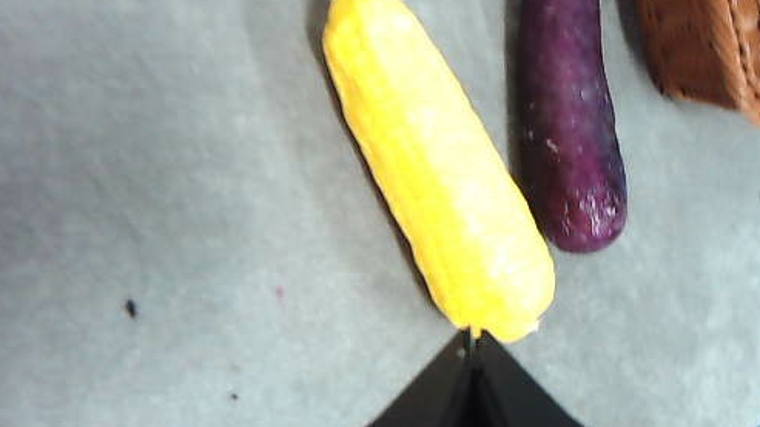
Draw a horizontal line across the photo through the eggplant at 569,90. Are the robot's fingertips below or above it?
below
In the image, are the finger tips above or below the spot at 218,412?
above
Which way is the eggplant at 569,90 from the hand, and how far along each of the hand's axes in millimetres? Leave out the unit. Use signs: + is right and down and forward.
(40, -18, 170)
